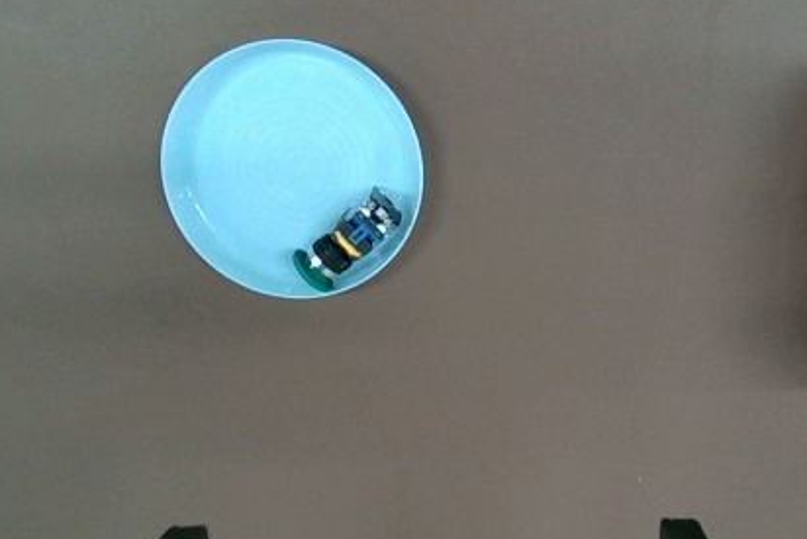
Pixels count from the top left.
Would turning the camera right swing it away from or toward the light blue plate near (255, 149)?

Away from.

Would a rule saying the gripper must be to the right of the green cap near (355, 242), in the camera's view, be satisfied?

Yes.

